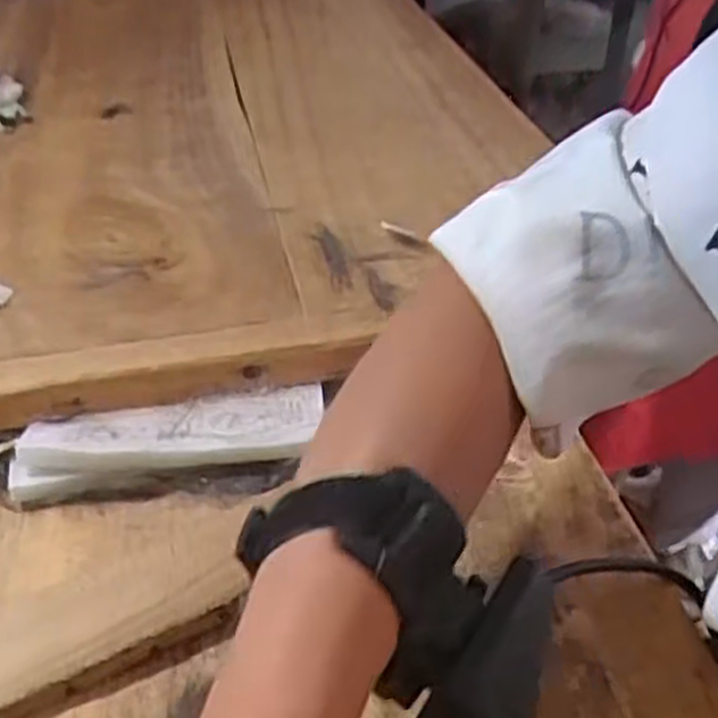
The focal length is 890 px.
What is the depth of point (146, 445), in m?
0.425
